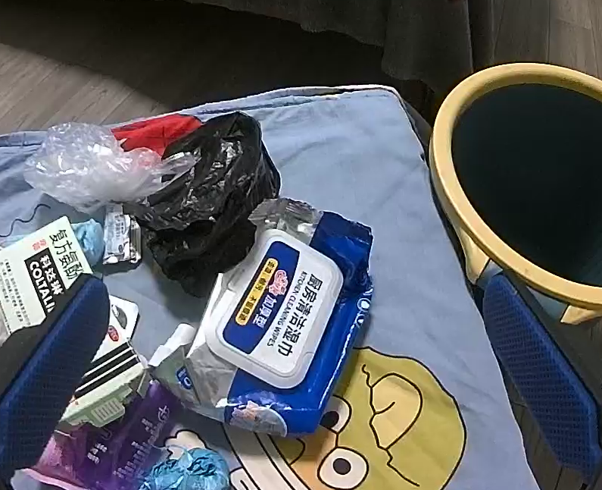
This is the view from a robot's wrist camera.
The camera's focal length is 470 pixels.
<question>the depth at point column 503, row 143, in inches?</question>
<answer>I'd say 17.8 inches.</answer>
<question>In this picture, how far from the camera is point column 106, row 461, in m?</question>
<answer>Around 0.240 meters.</answer>
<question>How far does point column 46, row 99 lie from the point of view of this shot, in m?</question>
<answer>Point column 46, row 99 sits about 0.795 meters away.</answer>
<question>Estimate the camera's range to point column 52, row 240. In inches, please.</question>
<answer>I'd say 11.0 inches.</answer>
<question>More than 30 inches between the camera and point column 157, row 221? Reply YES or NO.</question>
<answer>NO</answer>
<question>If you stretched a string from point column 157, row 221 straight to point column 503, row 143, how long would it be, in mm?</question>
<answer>I get 356 millimeters.</answer>
